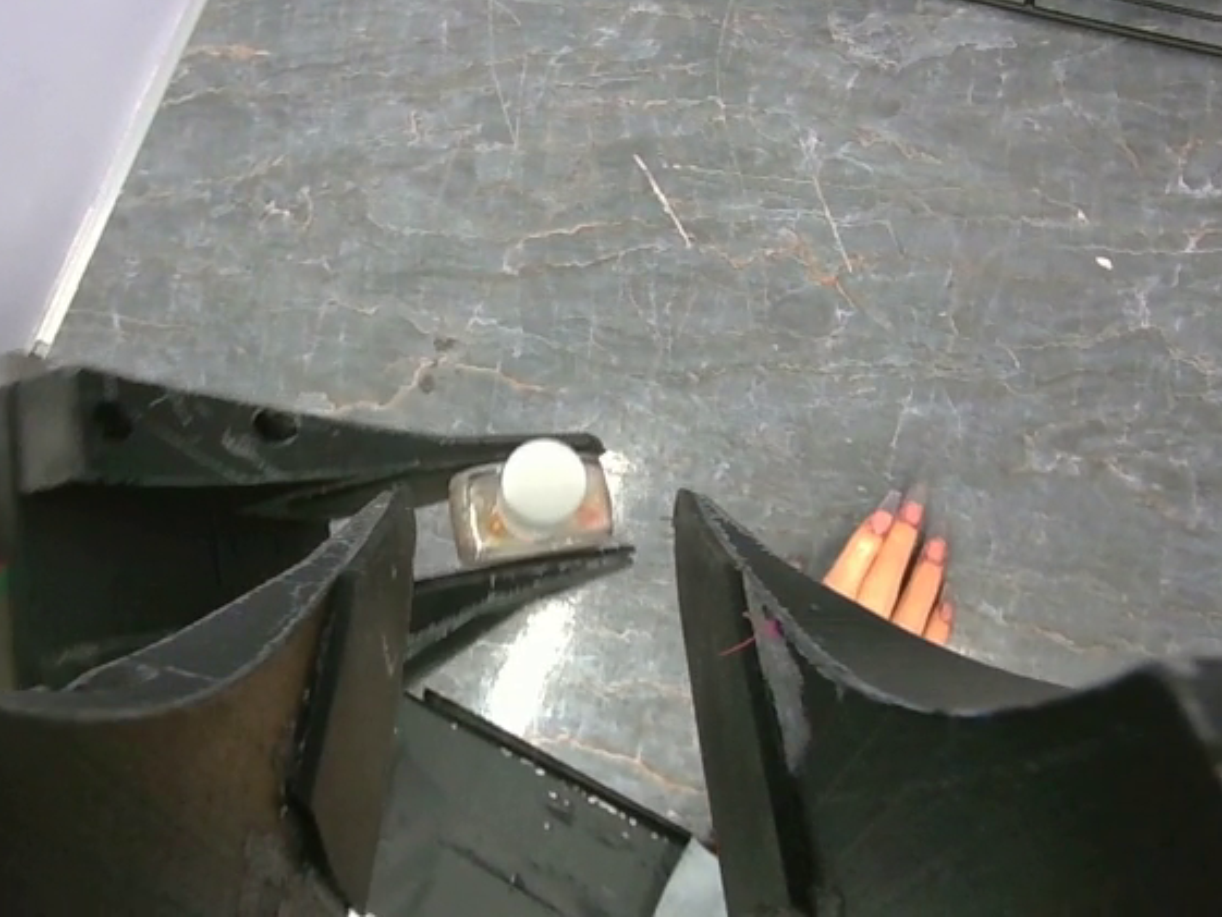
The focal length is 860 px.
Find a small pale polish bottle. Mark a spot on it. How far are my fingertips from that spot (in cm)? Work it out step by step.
Where the fingertips would meet: pixel (544, 515), depth: about 14.9 cm
Small pale polish bottle: pixel (532, 504), depth: about 17.4 cm
Forward = object depth - fingertip depth = 17.4 - 14.9 = 2.5 cm
Right of the fingertips: about -0.3 cm
Down from the fingertips: about 0.1 cm
Distance = sqrt(forward^2 + right^2 + down^2) = sqrt(2.5^2 + (-0.3)^2 + 0.1^2) = 2.5 cm
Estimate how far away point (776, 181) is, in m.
0.481
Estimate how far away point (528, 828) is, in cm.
45.6
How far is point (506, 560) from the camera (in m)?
0.188
